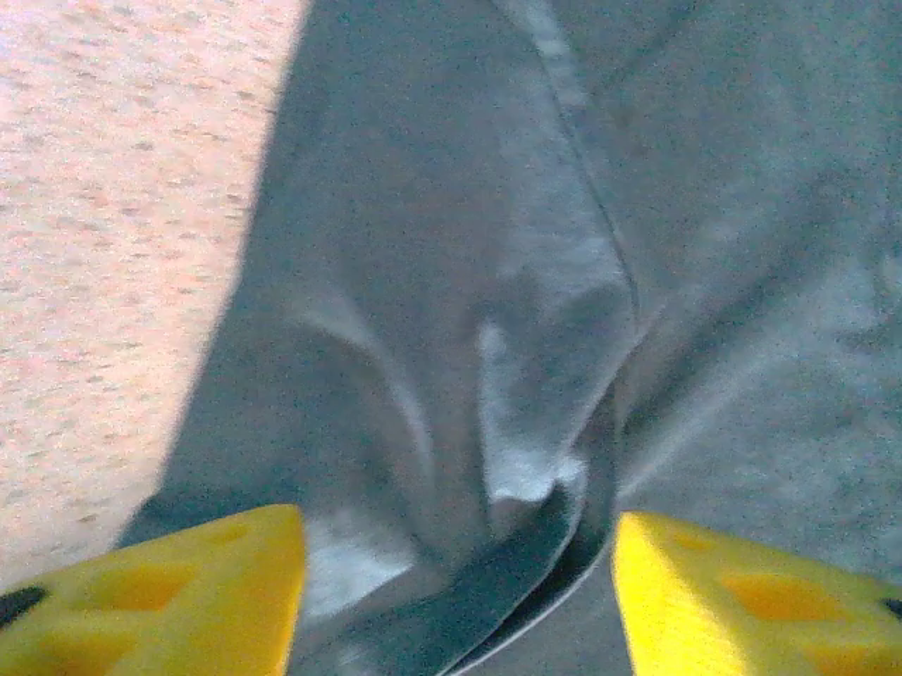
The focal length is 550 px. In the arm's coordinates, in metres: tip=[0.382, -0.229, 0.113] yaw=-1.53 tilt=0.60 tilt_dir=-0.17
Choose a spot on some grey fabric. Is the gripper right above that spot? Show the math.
Grey fabric: pixel (571, 275)
Where the gripper would land: (419, 467)
Error right in the image: about 0.055 m
Error up in the image: about 0.069 m
Image right, in the arm's axes = (cos(yaw), sin(yaw)) = (cos(-1.53), sin(-1.53)) = (0.041, -0.999)
Image up, in the arm's axes = (-sin(yaw), cos(yaw)) = (0.999, 0.041)
Move = error right * image right + error up * image up = 0.055 * (0.041, -0.999) + 0.069 * (0.999, 0.041) = (0.071, -0.052) m
Target = tip + move = (0.382, -0.229) + (0.071, -0.052) = (0.453, -0.281) m
Distance to move = sqrt(0.071^2 + (-0.052)^2) = 0.088 m
Lined up (within 0.02 m)? 0.088 >= 0.02, so no
